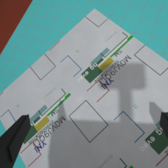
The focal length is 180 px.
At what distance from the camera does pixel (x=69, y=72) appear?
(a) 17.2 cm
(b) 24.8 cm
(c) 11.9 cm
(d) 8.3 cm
(b)
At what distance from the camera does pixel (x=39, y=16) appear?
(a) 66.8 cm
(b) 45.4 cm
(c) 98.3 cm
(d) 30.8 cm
(d)
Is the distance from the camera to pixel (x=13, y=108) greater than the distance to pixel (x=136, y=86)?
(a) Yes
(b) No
(a)
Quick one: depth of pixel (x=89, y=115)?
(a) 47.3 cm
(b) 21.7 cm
(b)
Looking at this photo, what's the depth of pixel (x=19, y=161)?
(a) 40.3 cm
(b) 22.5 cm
(b)
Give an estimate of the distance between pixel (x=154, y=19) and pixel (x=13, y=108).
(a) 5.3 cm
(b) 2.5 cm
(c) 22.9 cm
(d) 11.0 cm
(c)
